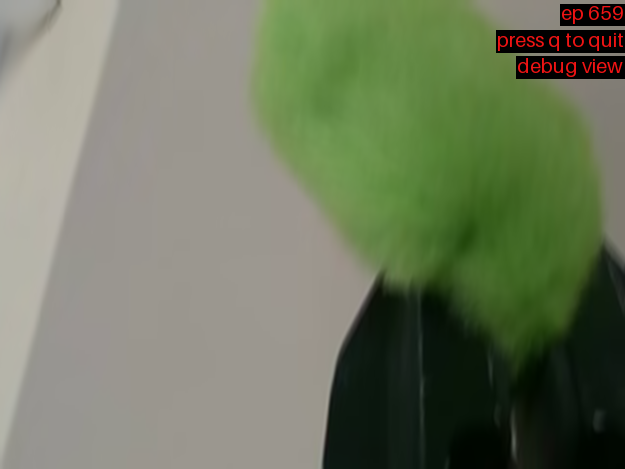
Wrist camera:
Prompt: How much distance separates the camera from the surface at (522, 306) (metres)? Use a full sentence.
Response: Along the camera's viewing axis, the surface at (522, 306) is 0.064 m out.

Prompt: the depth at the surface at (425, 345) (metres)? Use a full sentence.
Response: The estimated depth of the surface at (425, 345) from the camera is 0.065 m.

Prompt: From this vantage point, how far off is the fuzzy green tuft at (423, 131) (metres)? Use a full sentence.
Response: The distance from the camera to the fuzzy green tuft at (423, 131) is 0.066 m.

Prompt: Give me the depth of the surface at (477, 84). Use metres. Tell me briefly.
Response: The camera depth at the surface at (477, 84) is 0.069 m.

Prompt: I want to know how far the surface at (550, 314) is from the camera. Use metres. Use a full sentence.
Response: The distance from the camera to the surface at (550, 314) is 0.064 m.

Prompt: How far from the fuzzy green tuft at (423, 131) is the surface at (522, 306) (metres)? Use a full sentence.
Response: Measured in 3D, the distance from the surface at (522, 306) to the fuzzy green tuft at (423, 131) is 0.017 m.

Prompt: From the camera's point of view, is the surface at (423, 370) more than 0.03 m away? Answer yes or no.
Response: Yes.

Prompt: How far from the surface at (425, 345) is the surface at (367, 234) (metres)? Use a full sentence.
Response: The distance separating the surface at (367, 234) and the surface at (425, 345) is roughly 0.011 m.

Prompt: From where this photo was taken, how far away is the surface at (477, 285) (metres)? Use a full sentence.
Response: The distance between the camera and the surface at (477, 285) comes out to 0.065 m.

